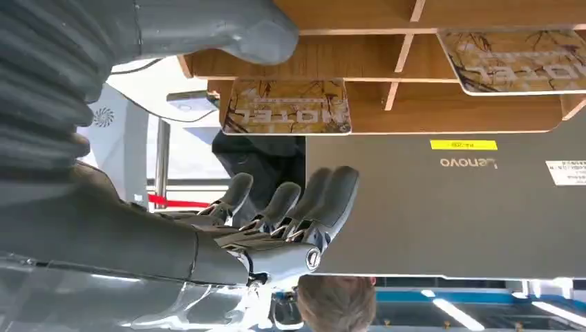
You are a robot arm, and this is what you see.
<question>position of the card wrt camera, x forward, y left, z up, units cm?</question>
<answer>[13.6, 0.3, 2.7]</answer>
